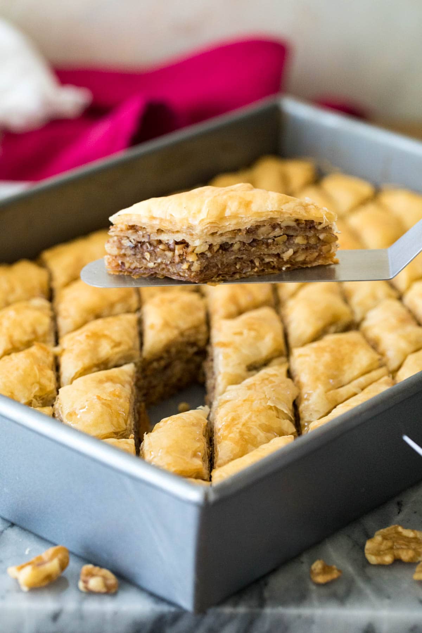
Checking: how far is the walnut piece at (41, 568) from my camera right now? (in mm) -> 505mm
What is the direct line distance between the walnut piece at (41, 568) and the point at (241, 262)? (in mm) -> 182mm
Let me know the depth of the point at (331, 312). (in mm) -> 633mm
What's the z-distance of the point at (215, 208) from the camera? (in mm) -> 555mm
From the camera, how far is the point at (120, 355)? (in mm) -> 612mm
